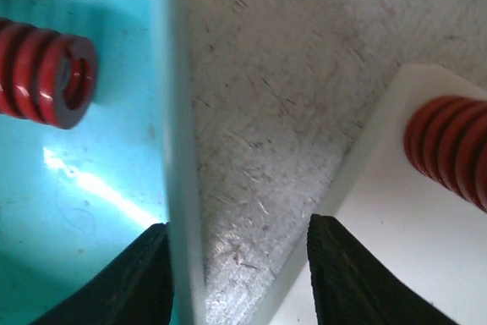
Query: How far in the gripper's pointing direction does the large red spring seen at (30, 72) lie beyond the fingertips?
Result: 13 millimeters
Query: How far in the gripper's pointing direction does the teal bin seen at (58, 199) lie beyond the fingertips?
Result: 28 millimeters
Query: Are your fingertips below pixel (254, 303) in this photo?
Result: no
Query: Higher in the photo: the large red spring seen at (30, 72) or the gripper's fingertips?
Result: the large red spring seen at (30, 72)
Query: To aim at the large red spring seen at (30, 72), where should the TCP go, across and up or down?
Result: left 56 millimeters and up 45 millimeters
